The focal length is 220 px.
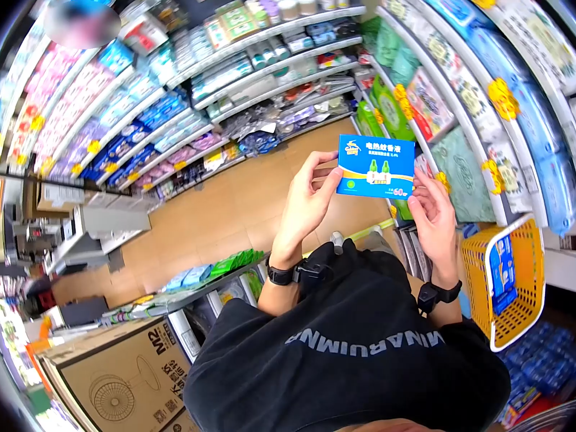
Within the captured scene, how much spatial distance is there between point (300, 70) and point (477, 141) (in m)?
0.87

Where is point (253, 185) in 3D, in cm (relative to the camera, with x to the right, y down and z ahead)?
(-25.9, -23.1, 165.4)

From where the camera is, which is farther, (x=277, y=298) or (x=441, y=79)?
(x=441, y=79)

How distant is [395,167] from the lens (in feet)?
1.05

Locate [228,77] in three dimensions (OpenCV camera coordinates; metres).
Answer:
(-0.271, -0.619, 0.831)

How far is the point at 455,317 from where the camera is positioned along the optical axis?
1.045 ft

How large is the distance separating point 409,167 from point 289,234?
0.22 metres

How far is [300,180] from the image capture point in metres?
0.33

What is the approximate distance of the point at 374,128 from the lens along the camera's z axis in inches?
47.56

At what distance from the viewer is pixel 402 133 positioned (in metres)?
0.94

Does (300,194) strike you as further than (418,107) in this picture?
No

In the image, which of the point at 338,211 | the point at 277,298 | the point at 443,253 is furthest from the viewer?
the point at 338,211

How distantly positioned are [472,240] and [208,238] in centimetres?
175.2

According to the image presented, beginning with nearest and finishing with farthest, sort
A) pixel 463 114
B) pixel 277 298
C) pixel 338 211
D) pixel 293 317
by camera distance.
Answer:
pixel 293 317 < pixel 277 298 < pixel 463 114 < pixel 338 211

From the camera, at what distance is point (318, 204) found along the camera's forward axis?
0.32m

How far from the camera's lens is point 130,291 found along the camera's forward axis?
74.49 inches

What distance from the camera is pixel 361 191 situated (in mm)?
341

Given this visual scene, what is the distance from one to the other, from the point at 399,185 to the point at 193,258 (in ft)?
6.08

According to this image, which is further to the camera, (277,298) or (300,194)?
(277,298)

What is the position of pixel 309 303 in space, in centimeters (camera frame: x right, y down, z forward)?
(3.9, 16.4, 39.3)

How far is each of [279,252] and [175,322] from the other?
0.31 m

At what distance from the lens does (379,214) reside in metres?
1.53

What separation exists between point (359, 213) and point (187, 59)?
1.38 meters
